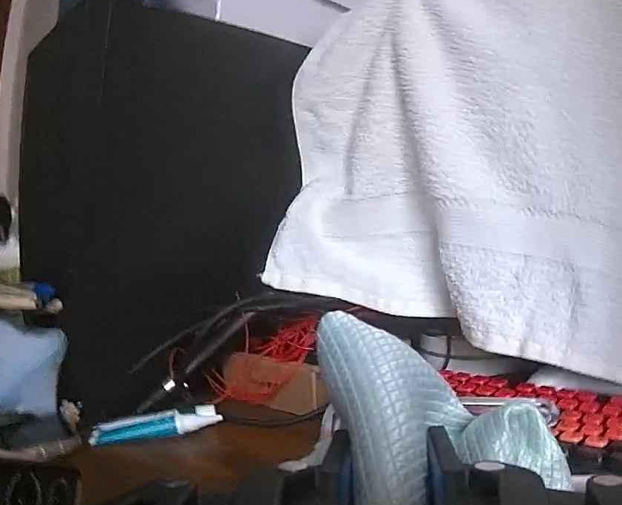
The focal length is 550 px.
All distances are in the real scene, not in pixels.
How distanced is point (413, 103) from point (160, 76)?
0.246 metres

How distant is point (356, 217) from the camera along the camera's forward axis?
0.554 metres

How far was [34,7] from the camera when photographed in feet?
6.278

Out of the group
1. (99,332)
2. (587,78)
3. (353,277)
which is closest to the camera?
(587,78)

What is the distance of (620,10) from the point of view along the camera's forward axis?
396 millimetres

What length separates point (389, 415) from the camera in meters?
0.119

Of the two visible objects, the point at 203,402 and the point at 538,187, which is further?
the point at 203,402

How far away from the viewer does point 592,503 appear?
0.073 metres

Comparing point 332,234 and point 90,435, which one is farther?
point 332,234

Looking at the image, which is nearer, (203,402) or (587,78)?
(587,78)

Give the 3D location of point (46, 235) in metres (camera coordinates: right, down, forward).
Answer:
(-0.265, -0.023, 0.509)

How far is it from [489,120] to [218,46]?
292 mm

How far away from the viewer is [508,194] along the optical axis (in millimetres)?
456

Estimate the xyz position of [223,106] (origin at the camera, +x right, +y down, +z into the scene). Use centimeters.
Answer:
(-9.4, -15.5, 56.6)

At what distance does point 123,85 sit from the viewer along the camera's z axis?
0.487 meters

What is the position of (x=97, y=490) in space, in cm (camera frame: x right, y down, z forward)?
(-15.1, 15.6, 33.2)

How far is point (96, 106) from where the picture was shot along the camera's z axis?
1.549 feet

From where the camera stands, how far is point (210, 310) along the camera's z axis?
555mm

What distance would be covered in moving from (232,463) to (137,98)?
0.340 meters

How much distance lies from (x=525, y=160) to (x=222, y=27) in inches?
13.52

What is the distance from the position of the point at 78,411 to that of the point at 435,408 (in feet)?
1.419

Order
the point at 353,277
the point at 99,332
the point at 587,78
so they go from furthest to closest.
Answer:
the point at 353,277 > the point at 99,332 > the point at 587,78

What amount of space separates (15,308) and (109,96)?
0.689 feet
